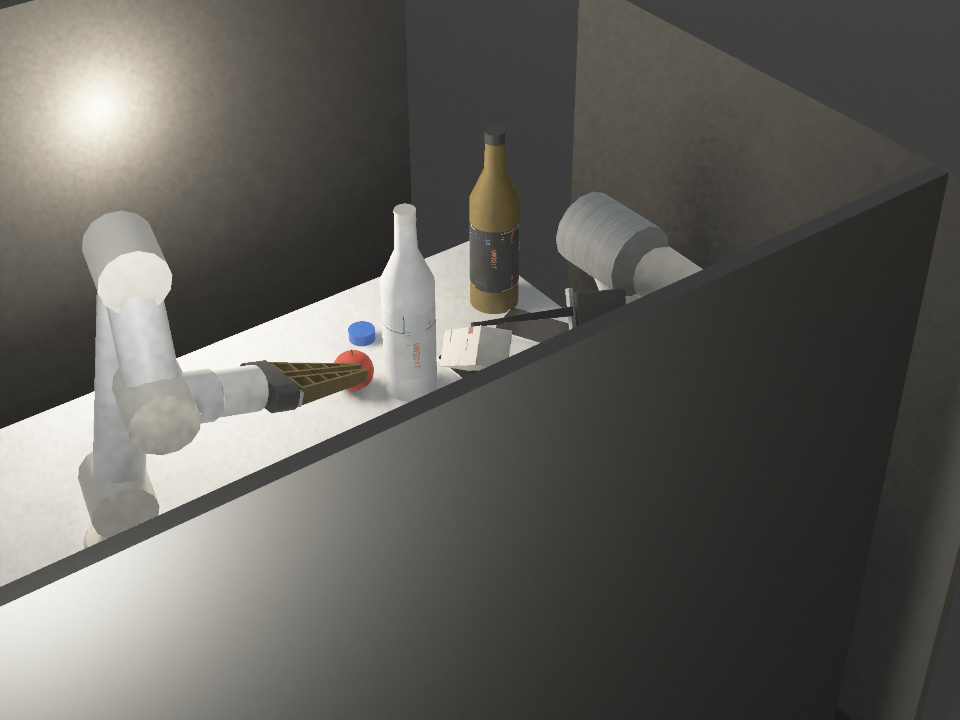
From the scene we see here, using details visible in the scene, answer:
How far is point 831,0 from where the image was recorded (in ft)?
15.73

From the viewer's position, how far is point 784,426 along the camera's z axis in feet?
5.74

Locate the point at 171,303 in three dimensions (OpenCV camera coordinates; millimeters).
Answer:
(-500, -92, 2513)

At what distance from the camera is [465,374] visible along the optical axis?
2272mm

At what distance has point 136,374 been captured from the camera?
173.6cm

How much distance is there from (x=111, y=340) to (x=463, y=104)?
8.586 feet

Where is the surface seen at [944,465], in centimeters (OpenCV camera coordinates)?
(65.0, 14.8, 217.0)

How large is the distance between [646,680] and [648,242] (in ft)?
1.75

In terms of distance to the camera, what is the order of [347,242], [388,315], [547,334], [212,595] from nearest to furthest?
[212,595]
[388,315]
[547,334]
[347,242]

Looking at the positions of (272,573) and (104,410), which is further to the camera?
(104,410)

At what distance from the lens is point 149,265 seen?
1.70 m

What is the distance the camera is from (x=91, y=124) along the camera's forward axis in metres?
2.26

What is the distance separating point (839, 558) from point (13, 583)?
3.770 ft

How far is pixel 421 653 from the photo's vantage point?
1545 mm

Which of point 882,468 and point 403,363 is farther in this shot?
point 403,363

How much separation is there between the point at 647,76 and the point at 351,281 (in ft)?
2.17

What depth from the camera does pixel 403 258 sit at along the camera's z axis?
2.11m
